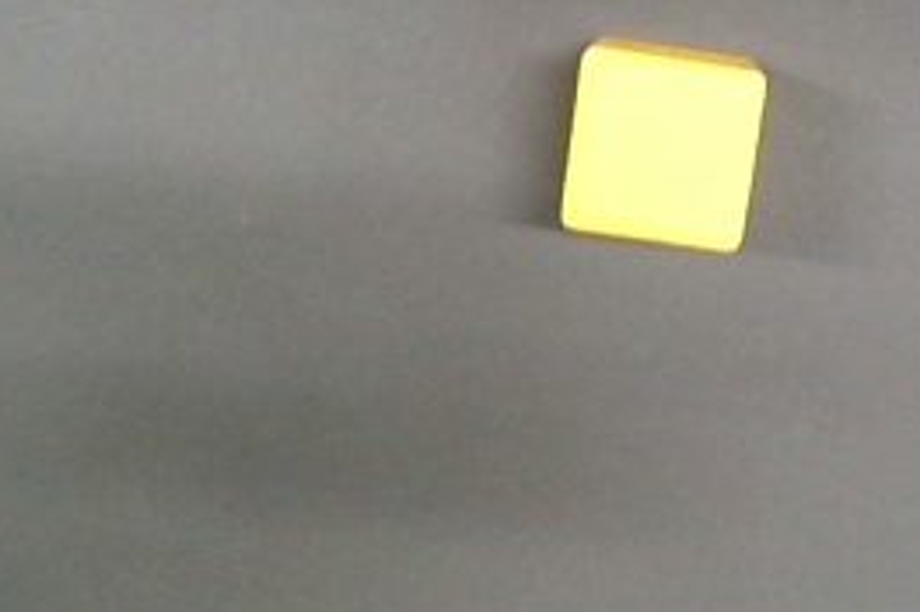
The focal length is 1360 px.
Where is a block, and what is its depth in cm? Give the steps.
Pixel: (669, 120)
Edges: (650, 239), (677, 48)
Size in pixels = √((677 - 650)² + (239 - 48)²) = 193 px
Actual size ≈ 5.2 cm
Distance = focal length × actual size / size in pixels = 1360 × 5.2 / 193 = 36.6 cm
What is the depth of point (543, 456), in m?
0.43
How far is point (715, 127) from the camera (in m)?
0.37
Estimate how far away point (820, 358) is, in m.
0.43
